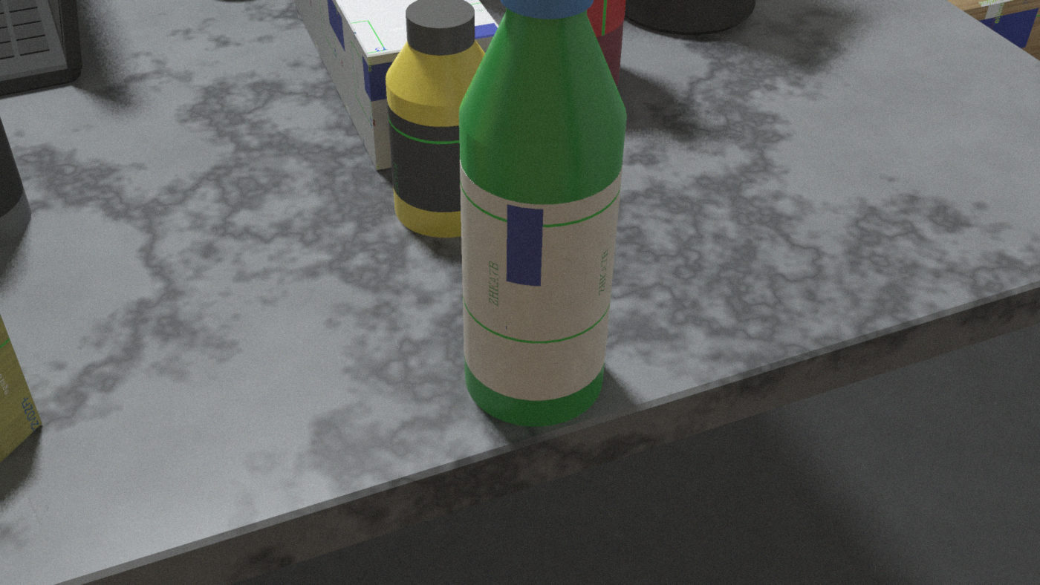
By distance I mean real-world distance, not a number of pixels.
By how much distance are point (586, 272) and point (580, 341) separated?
3.4 centimetres

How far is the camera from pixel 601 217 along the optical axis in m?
0.390

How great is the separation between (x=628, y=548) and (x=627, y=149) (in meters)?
0.936

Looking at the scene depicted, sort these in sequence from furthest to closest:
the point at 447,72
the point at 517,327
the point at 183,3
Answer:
the point at 183,3 > the point at 447,72 > the point at 517,327

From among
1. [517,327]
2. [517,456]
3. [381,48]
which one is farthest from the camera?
[381,48]

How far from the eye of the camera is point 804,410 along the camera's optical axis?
1628mm

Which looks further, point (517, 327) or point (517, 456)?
point (517, 456)

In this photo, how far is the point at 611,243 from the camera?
0.408 meters

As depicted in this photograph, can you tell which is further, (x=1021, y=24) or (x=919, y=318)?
(x=1021, y=24)

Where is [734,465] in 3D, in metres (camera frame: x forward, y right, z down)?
(1.546, 0.294, 0.238)

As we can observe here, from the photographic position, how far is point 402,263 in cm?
52.2

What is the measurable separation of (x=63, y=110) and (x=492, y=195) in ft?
1.133

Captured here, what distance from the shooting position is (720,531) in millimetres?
1462

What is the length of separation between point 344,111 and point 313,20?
0.075m

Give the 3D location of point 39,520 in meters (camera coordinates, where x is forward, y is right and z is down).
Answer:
(0.408, -0.174, 0.083)

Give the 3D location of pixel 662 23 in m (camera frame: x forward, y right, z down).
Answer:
(0.689, 0.087, -0.165)

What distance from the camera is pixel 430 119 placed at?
49.5 centimetres

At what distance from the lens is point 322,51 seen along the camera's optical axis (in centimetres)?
65.5

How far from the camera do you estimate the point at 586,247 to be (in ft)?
1.291

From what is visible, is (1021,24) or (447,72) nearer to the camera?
(447,72)

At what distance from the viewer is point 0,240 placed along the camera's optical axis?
0.524 m

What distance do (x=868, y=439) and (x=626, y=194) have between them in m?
1.140

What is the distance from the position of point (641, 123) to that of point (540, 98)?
0.879 ft
